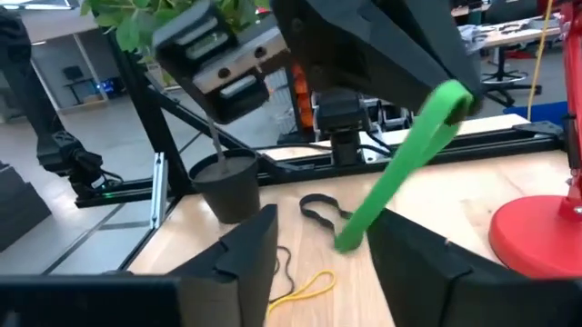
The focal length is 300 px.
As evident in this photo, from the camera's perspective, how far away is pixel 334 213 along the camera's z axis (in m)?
0.478

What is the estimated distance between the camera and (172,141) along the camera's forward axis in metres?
0.599

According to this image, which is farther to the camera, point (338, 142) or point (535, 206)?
point (338, 142)

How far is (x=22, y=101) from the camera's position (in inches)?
22.80

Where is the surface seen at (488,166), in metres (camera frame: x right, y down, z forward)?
(0.336, 0.002, 0.500)

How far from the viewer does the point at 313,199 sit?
519mm

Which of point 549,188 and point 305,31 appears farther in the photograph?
point 549,188

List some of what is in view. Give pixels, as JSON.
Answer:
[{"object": "green rubber band", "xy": [399, 168]}]

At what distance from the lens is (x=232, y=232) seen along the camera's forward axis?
0.261 feet

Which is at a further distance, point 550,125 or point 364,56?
point 550,125

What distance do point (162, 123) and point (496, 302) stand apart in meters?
0.614

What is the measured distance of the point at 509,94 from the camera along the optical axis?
2.805 metres

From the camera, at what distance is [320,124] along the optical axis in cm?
53.2

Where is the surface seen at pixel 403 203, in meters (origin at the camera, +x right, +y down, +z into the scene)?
(0.175, 0.059, 0.463)

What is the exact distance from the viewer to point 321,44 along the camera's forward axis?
0.124 metres

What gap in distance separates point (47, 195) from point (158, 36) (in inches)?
150.33

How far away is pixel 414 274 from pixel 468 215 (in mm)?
399

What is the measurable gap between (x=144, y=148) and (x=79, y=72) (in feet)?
9.001
